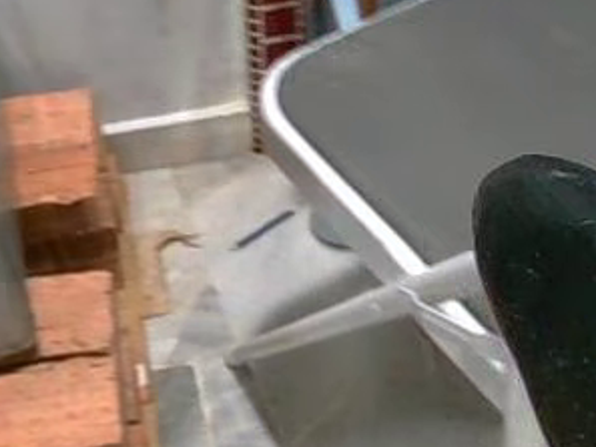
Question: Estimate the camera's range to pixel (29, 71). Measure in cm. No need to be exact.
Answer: That's 98 cm.

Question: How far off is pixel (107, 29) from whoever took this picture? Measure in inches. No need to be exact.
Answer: About 38 in from the camera.

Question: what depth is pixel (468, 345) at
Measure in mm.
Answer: I'd estimate 490 mm.

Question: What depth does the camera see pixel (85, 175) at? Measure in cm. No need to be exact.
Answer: Around 89 cm.

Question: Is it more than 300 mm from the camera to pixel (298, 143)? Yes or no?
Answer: yes

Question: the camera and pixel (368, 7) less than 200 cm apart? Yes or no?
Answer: yes

